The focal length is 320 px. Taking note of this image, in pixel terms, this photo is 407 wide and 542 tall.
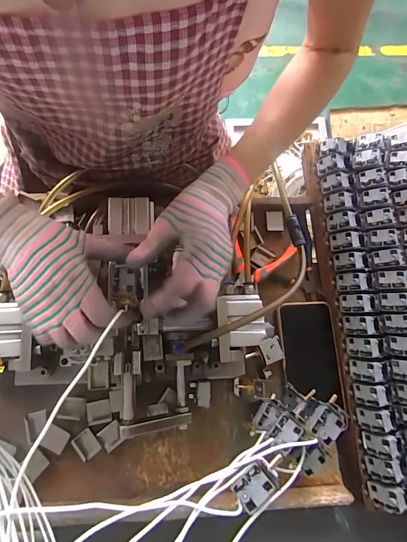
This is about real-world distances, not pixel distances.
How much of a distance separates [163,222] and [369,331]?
11.99 inches

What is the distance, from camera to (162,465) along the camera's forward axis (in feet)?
1.389

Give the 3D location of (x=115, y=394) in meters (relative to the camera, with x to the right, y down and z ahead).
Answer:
(-0.118, 0.157, 0.414)

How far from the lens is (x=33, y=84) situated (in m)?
0.238

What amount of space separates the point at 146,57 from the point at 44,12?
7.2 cm

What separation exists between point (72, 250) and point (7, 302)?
5.64 inches

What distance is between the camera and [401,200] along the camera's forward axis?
0.469 meters

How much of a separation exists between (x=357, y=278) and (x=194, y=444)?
11.86 inches

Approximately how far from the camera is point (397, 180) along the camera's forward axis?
46.9 centimetres

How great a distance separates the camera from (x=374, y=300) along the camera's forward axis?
0.450 meters

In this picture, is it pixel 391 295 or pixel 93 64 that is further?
pixel 391 295

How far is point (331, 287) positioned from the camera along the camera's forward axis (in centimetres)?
46.9

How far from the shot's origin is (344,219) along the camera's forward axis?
0.450 m

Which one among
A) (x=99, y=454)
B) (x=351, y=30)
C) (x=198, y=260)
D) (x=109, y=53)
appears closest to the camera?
(x=109, y=53)

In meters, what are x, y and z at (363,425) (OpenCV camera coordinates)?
(0.195, 0.190, 0.440)

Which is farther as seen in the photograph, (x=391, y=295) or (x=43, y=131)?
(x=391, y=295)

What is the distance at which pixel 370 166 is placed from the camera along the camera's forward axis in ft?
1.517

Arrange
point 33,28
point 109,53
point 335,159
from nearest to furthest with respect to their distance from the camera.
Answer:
1. point 33,28
2. point 109,53
3. point 335,159

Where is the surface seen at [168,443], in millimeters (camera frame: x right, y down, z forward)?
(-50, 220, 428)

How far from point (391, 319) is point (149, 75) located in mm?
414

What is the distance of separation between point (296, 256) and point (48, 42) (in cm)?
38.7

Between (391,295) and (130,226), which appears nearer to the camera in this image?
(130,226)

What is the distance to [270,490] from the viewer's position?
28.1cm
